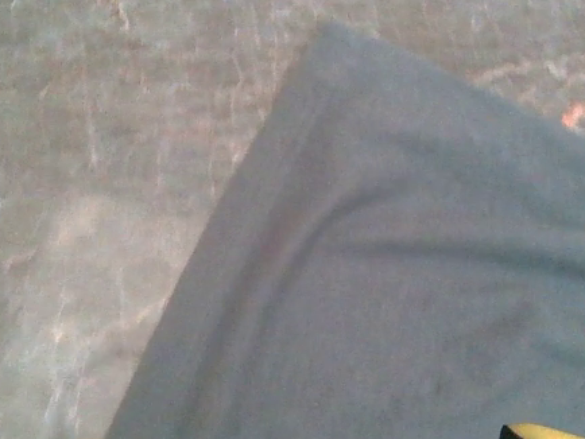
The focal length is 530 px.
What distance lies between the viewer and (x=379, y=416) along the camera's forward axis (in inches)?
8.54

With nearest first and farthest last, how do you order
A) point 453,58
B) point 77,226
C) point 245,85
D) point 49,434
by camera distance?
1. point 49,434
2. point 77,226
3. point 245,85
4. point 453,58

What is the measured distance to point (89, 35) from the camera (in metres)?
0.242

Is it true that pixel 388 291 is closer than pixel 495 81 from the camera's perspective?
Yes

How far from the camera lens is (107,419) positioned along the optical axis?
20.1 cm

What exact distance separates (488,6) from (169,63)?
0.166m

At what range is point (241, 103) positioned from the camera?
0.803 feet

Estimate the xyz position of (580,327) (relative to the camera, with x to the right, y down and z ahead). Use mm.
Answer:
(134, 51, 241)

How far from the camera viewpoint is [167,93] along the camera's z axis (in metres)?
0.241

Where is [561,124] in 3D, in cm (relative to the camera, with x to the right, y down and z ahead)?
(13.6, -4.8, 26.9)

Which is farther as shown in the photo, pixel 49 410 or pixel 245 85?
pixel 245 85

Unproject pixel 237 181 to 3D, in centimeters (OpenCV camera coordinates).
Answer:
(-2.4, -1.6, 23.5)

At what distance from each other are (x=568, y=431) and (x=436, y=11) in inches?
8.31

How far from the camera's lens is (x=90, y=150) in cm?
22.9

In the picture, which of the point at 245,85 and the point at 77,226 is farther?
the point at 245,85

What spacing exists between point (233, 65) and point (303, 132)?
0.148 ft

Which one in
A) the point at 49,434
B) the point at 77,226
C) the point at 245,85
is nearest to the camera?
the point at 49,434

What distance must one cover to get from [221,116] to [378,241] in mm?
90

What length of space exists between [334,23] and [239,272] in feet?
0.430

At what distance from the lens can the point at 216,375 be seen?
21.2 cm

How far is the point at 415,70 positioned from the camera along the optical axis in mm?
263

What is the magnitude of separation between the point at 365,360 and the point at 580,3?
226 millimetres

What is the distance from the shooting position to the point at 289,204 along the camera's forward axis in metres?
0.236
